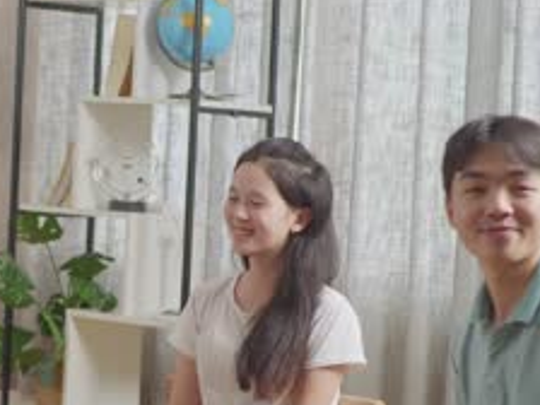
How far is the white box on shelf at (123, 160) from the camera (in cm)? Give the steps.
Edges: (147, 99), (147, 210)
Actual size ~ 27.2 cm
Apparent size = 210 - 99 = 111 px
Focal length ~ 1980 px
Depth = focal length * actual size / apparent size = 1980 * 27.2 / 111 = 485.2 cm
